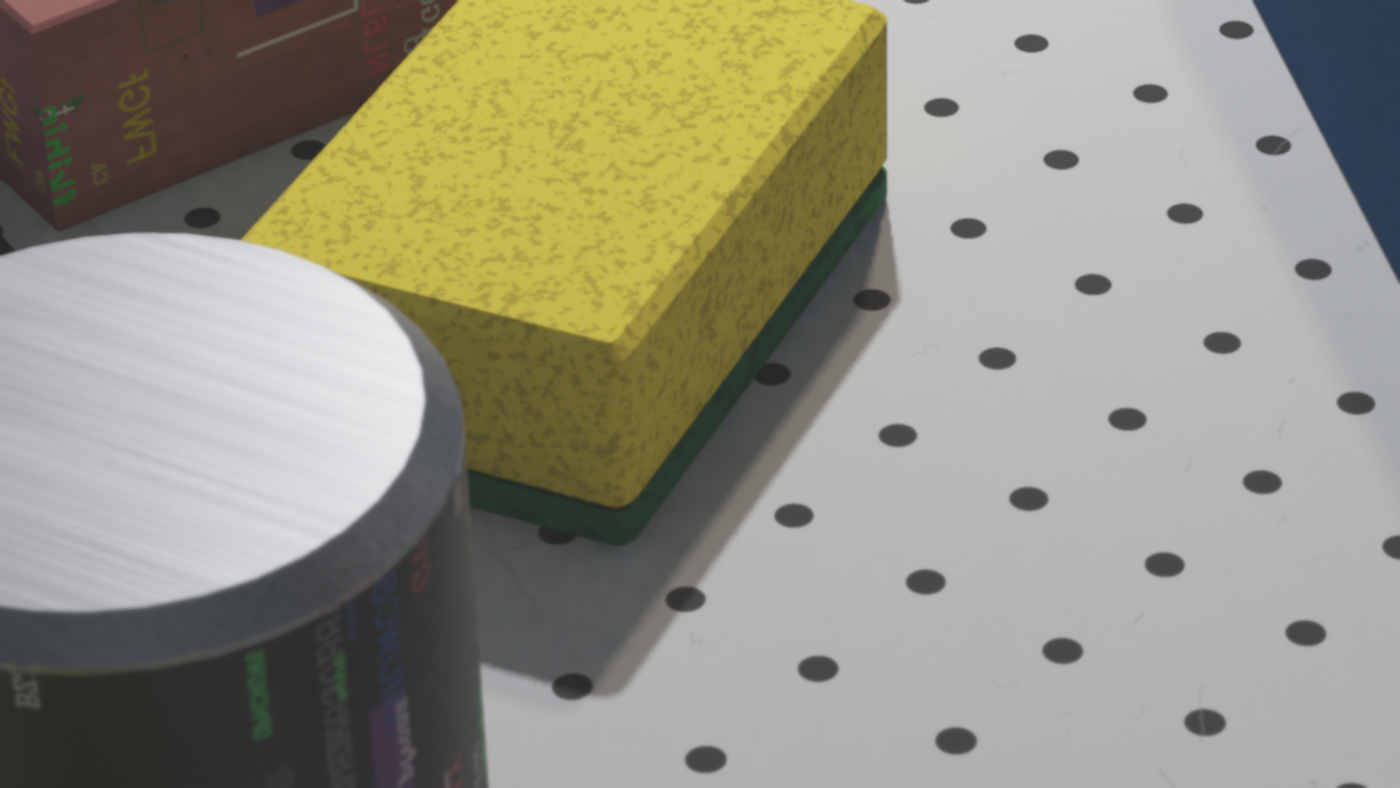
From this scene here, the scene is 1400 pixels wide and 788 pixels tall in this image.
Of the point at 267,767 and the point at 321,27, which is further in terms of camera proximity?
the point at 321,27

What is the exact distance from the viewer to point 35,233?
721mm

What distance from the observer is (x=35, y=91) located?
705 millimetres

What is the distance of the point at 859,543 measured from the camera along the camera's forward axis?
656 millimetres

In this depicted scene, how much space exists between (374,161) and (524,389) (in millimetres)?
48

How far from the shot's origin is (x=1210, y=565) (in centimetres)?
65.0

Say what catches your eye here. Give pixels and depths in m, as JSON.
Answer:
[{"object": "sponge", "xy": [602, 224], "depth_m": 0.659}]

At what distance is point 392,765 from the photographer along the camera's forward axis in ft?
1.646

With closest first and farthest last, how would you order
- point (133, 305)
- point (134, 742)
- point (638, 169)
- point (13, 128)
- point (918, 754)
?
point (134, 742)
point (133, 305)
point (918, 754)
point (638, 169)
point (13, 128)

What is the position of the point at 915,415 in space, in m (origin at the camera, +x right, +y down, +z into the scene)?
(0.031, 0.003, 0.679)

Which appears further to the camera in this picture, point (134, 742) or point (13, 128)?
point (13, 128)

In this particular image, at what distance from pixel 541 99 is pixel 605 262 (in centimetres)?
4.2

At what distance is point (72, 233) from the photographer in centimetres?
72.0

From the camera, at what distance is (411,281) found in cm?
64.9

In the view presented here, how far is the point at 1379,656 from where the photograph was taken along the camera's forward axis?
634mm

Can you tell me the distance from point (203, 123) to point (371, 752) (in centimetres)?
24.5

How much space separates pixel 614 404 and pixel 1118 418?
0.264ft

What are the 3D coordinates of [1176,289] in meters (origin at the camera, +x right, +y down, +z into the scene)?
(0.071, -0.016, 0.702)
